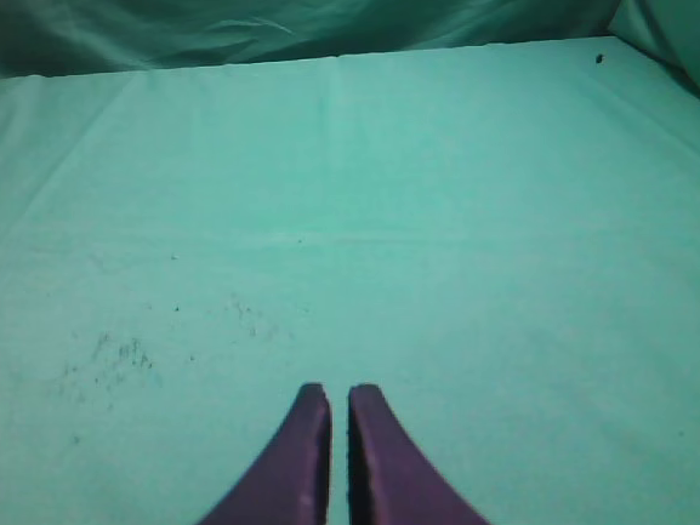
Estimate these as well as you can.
(1) If you measured from the camera, would point (551, 315) or point (95, 488) be closer? Answer in JSON.
Solution: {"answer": "point (95, 488)"}
(2) Do you have the table in sight? Answer in JSON.
Solution: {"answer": true}
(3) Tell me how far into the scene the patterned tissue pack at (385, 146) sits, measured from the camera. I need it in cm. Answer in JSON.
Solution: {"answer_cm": null}
